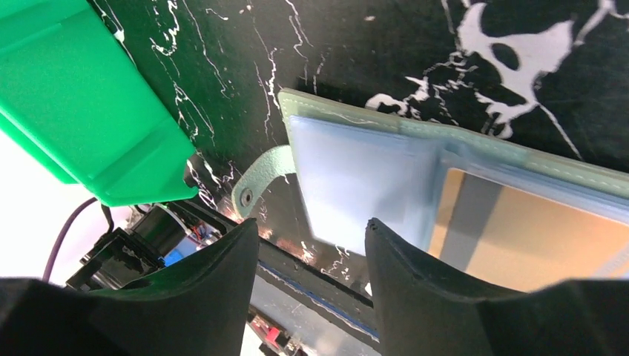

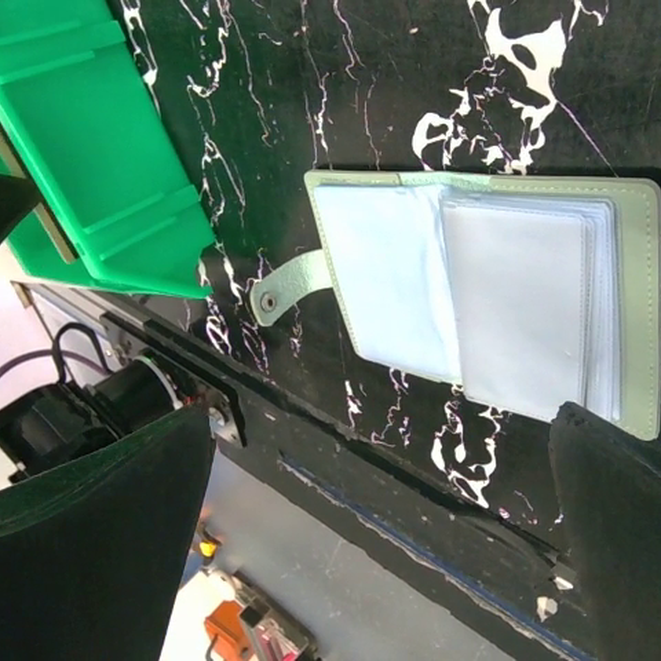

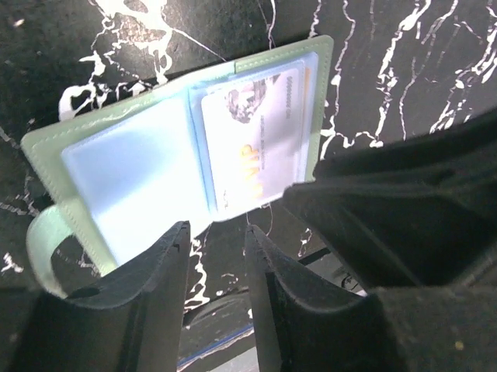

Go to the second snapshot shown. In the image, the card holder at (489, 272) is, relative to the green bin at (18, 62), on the right.
